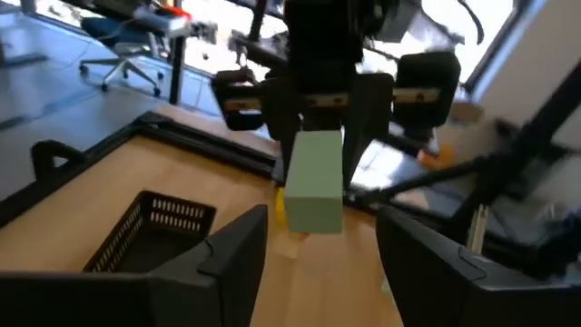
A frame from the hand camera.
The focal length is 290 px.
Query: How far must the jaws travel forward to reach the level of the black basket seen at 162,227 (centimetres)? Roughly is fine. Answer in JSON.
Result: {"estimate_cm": 30}
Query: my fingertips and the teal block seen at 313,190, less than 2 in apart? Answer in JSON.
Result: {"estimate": true}
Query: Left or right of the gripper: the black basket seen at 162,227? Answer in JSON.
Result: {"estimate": "left"}
